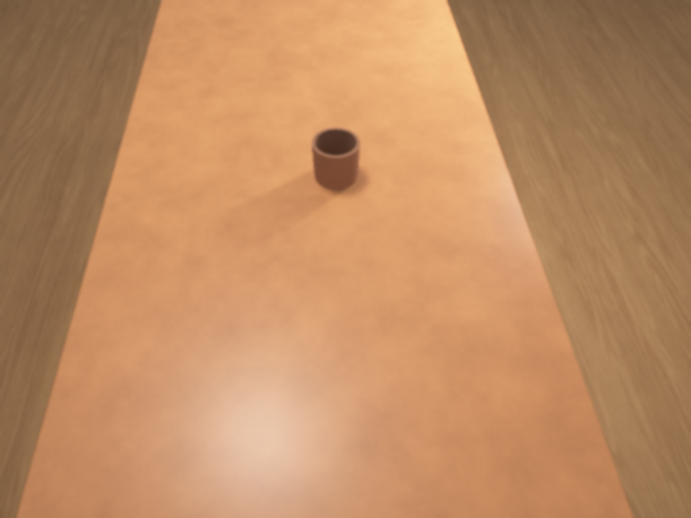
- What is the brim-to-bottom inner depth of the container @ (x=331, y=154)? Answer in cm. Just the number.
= 5.1
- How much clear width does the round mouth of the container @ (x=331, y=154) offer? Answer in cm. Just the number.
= 5.7
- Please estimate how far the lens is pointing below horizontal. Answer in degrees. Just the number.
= 49
